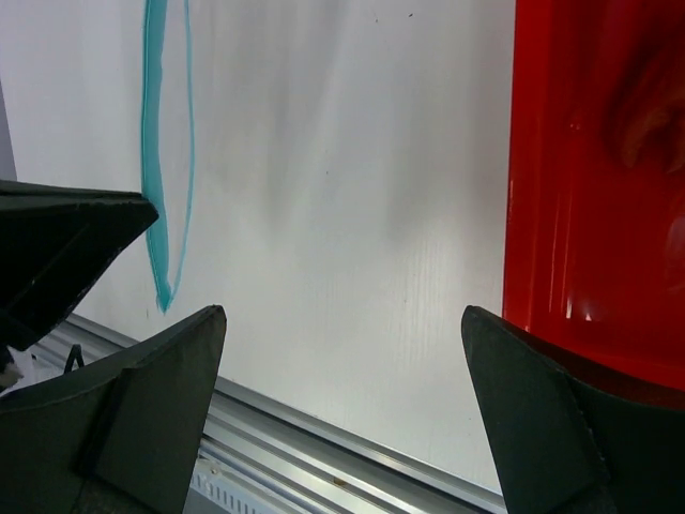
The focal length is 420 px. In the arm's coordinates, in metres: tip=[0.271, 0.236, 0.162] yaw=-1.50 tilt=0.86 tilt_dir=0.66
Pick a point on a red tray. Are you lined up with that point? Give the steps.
Red tray: at (595, 265)
Spot straight below the gripper: (469, 254)
Offset right in the picture ≈ 0.072 m
Offset up in the picture ≈ 0.000 m
Picture right, in the arm's axes = (cos(yaw), sin(yaw)) = (cos(-1.50), sin(-1.50)) = (0.071, -0.997)
Picture up, in the arm's axes = (-sin(yaw), cos(yaw)) = (0.997, 0.071)
Move = offset right · picture right + offset up · picture up = 0.072 · (0.071, -0.997) + 0.000 · (0.997, 0.071) = (0.005, -0.072) m
New position = tip + move = (0.271, 0.236) + (0.005, -0.072) = (0.276, 0.164) m
Length of the move = √(0.005² + (-0.072)²) = 0.072 m
Lined up (within 0.02 m)? 0.072 ≥ 0.02, so no
